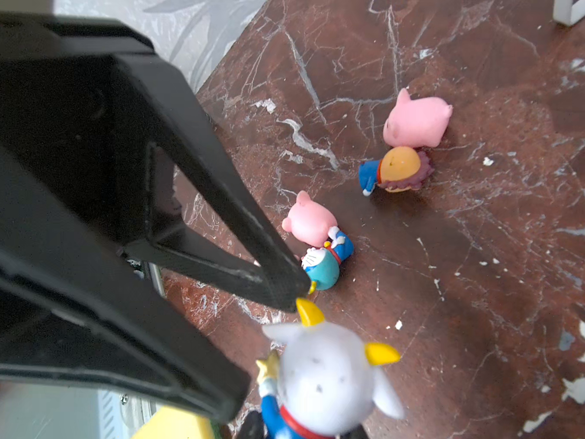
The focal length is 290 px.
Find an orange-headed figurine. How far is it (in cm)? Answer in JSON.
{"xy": [396, 170], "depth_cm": 19.6}
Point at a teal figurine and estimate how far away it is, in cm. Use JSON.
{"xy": [323, 265], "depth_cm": 20.2}
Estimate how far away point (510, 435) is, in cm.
13.8
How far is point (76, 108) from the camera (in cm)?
7.8
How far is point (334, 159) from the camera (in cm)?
26.8
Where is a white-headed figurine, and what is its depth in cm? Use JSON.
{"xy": [325, 378], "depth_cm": 7.0}
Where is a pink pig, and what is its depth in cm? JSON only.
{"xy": [305, 224], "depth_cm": 22.7}
